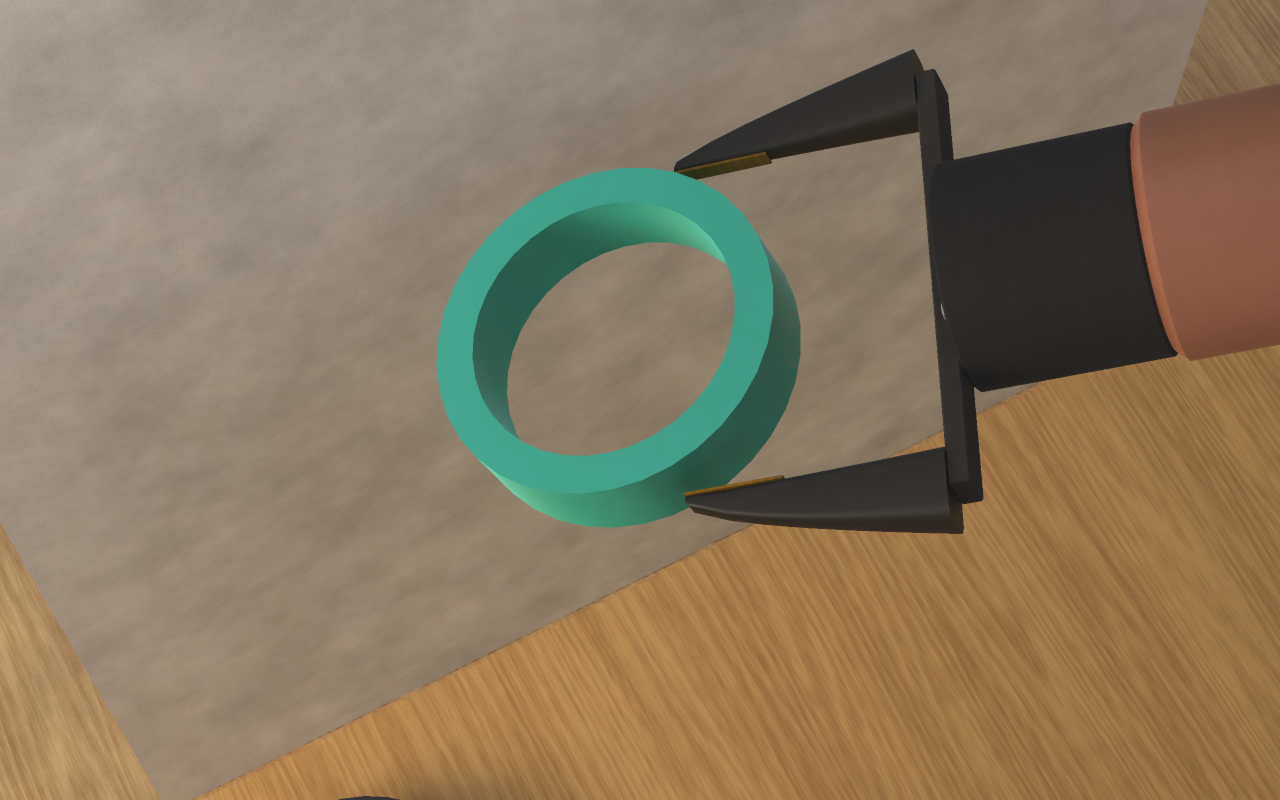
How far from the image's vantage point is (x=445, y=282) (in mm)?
1290

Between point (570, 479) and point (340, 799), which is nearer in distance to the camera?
point (570, 479)

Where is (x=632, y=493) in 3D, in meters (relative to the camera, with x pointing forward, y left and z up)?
(0.724, 0.002, -0.025)

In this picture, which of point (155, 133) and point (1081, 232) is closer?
point (1081, 232)

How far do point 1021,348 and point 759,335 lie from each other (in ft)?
0.231

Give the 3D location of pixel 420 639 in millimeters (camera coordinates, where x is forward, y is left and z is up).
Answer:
(1673, 133, -145)

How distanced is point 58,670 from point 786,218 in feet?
2.022

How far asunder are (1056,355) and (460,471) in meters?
0.814

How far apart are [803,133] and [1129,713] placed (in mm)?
376

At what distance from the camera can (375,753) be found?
3.416 ft

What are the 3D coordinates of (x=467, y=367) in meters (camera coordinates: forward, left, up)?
(0.753, 0.047, 0.009)

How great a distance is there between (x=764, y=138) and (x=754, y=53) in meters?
0.495

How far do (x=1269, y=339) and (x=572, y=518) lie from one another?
19.0 cm

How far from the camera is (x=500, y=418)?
2.480ft

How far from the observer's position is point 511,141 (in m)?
1.207

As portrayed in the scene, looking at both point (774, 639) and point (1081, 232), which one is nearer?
point (1081, 232)

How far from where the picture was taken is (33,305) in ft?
3.701

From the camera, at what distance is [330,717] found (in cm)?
171.2

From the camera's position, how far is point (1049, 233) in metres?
0.686

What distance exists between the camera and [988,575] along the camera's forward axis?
1069mm

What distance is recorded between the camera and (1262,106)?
68.0 cm
